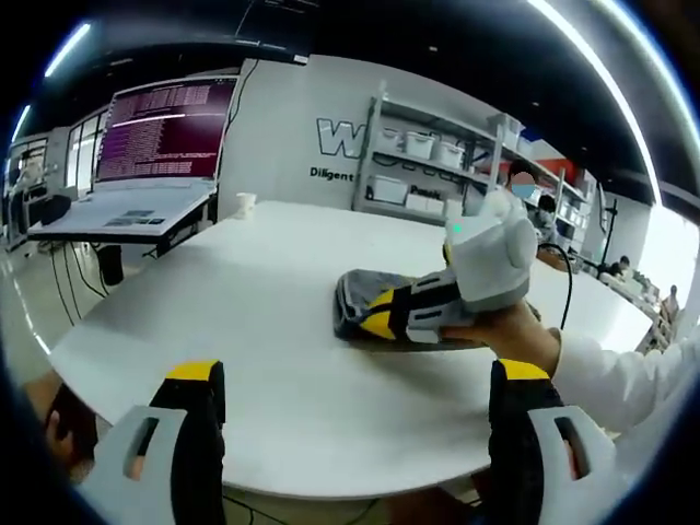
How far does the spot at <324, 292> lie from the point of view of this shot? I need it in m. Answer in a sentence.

The z-distance from the camera to the spot at <324, 292> is 0.37 m.

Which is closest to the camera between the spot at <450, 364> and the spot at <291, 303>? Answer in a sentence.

Weighing the spot at <450, 364> against the spot at <291, 303> for camera distance, the nearer is the spot at <450, 364>.

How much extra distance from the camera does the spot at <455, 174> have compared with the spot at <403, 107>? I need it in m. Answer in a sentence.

The depth gap between the spot at <403, 107> and the farther spot at <455, 174> is 0.78 m.

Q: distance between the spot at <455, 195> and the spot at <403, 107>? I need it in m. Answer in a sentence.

A string stretched from the spot at <455, 195> to the spot at <403, 107> would measure 1.51 m.

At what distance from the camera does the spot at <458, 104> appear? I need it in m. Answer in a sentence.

Along the camera's viewing axis, the spot at <458, 104> is 2.49 m out.

